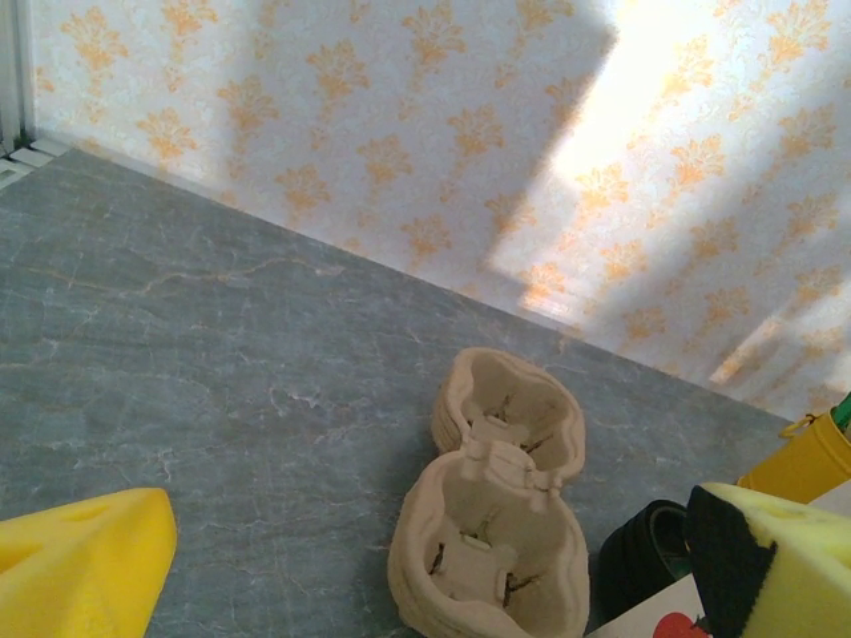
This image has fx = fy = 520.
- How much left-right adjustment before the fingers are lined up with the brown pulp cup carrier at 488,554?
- Around 3.9 cm right.
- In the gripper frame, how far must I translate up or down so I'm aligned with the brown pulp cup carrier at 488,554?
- 19.6 cm down relative to the gripper axis.
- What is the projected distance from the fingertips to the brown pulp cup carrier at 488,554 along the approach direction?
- 15.5 cm along the approach axis.
